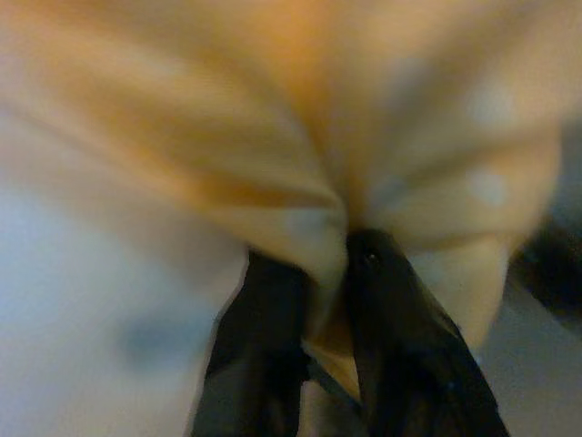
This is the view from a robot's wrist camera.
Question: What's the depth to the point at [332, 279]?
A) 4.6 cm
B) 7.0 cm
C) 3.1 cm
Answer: B

